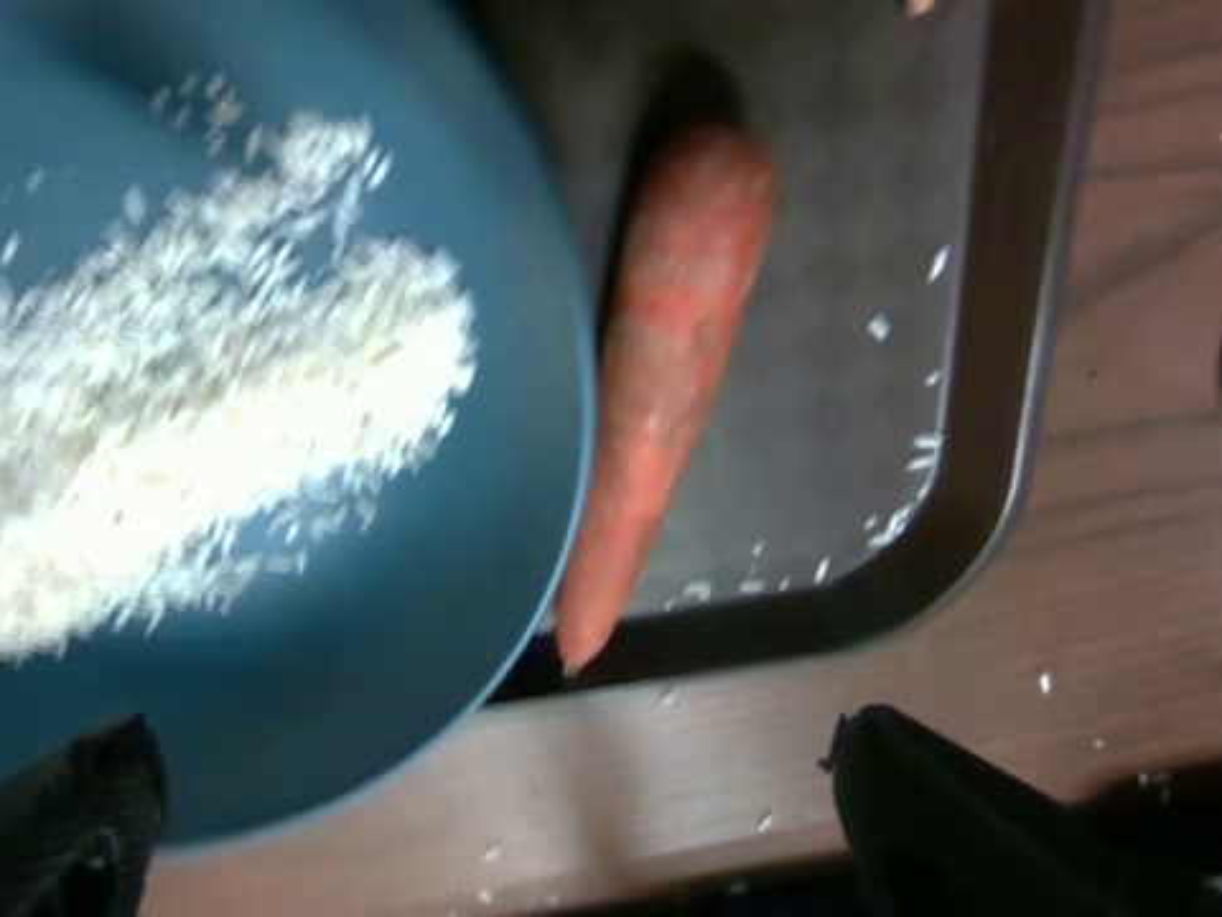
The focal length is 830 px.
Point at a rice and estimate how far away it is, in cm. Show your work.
Position in the image: (184, 393)
Edge pixels: (49, 281), (230, 600)
Apparent span = sqrt((230 - 49)**2 + (600 - 281)**2) = 367 px
Physical span ~ 8.1 cm
Depth = focal length * physical span / apparent span = 830 * 8.1 / 367 = 18.3 cm
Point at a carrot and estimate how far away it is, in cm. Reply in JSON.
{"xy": [703, 212], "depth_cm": 14.6}
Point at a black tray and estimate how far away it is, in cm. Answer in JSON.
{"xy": [912, 113], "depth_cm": 16.4}
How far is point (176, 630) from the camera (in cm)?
20.1
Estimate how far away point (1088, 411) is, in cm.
20.0
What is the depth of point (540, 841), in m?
0.255
